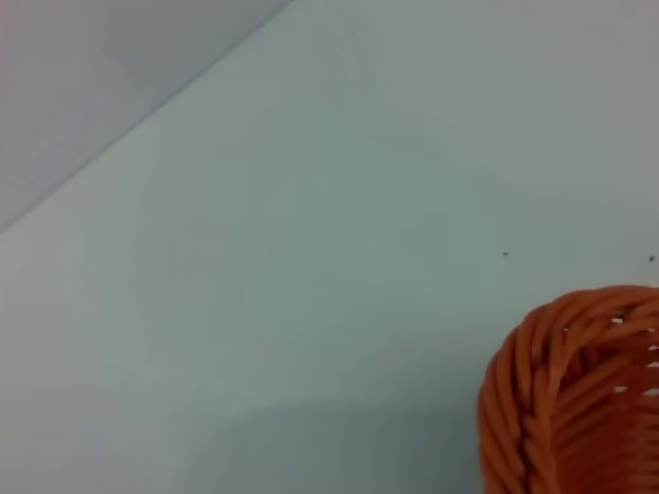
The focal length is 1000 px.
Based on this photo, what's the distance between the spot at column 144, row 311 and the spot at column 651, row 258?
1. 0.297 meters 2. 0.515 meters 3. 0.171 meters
3
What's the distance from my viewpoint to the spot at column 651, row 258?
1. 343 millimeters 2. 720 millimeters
1
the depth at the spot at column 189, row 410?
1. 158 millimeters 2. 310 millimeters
2
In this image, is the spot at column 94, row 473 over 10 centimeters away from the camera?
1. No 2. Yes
2
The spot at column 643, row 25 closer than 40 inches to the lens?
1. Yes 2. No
1
